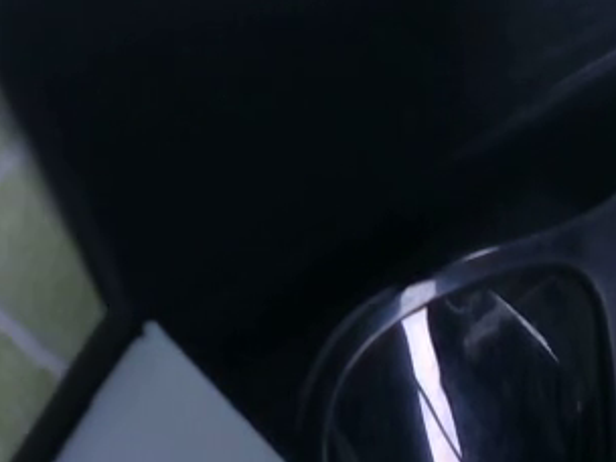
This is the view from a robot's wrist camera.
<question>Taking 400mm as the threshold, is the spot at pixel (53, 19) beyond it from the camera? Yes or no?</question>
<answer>no</answer>
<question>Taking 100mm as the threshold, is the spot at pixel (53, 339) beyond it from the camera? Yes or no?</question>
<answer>yes</answer>
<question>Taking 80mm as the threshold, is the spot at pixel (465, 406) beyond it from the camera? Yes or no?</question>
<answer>yes</answer>
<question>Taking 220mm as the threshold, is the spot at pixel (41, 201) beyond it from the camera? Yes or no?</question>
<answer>no</answer>
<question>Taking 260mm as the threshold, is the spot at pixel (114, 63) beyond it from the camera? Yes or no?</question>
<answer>no</answer>
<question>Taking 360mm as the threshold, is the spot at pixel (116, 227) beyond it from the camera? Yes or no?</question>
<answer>no</answer>
